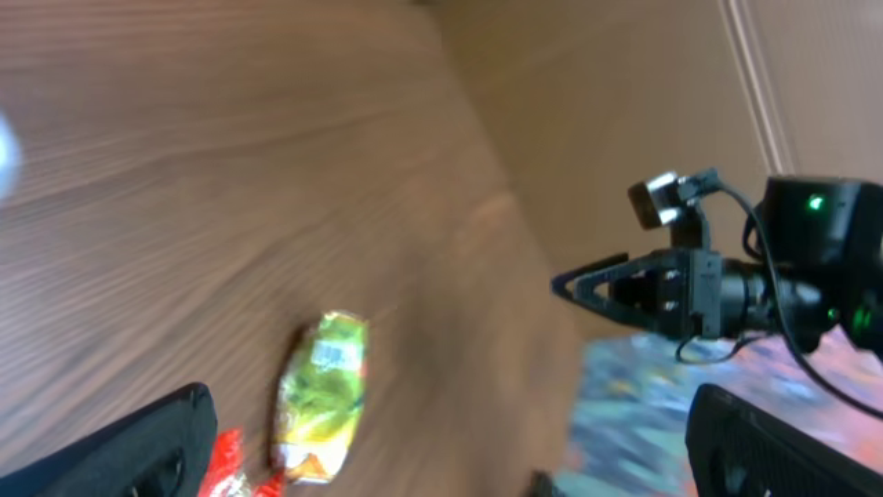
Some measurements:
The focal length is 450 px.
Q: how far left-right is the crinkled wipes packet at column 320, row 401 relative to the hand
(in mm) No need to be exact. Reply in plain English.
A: To be in line with the crinkled wipes packet at column 320, row 401, the fingertips should slide 97 mm left.
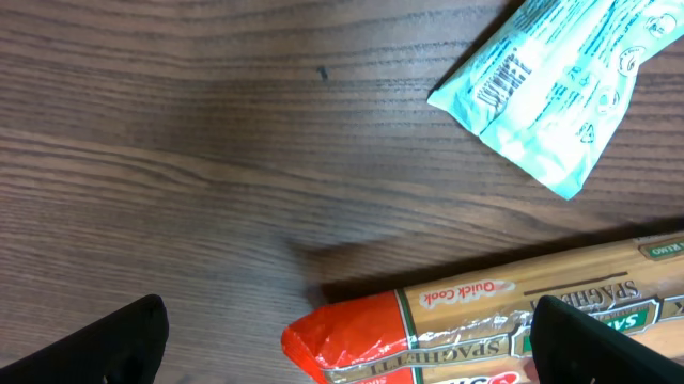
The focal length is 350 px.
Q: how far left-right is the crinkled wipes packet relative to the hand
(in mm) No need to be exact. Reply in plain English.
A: To be in line with the crinkled wipes packet, the fingertips should slide 90 mm right.
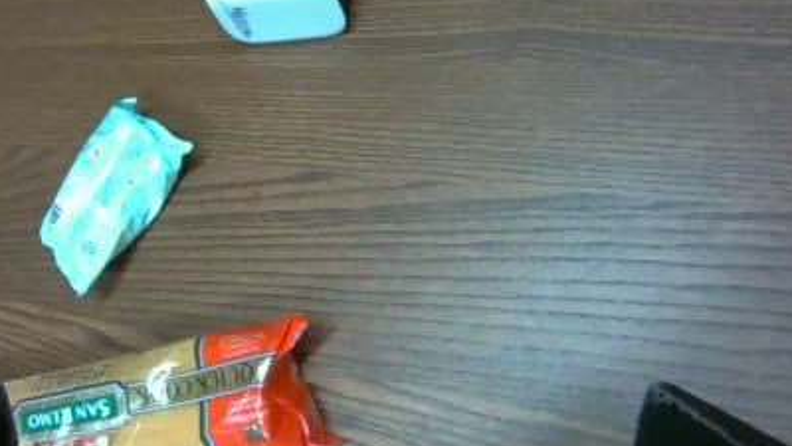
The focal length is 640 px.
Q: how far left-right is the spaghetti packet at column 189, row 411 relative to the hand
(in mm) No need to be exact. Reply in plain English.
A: To be in line with the spaghetti packet at column 189, row 411, the fingertips should slide 75 mm left.
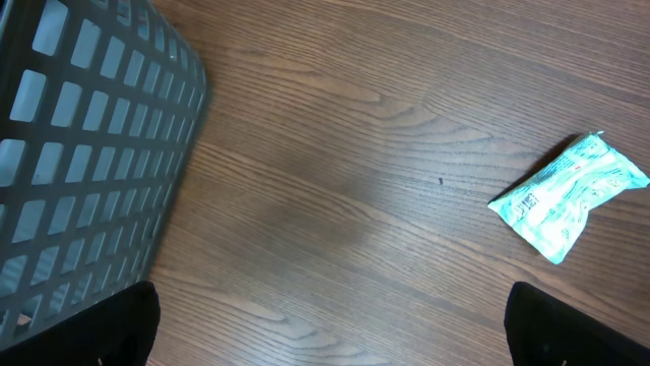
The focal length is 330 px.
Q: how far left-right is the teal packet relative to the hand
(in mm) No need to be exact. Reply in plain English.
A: To be in line with the teal packet, the fingertips should slide 226 mm right.
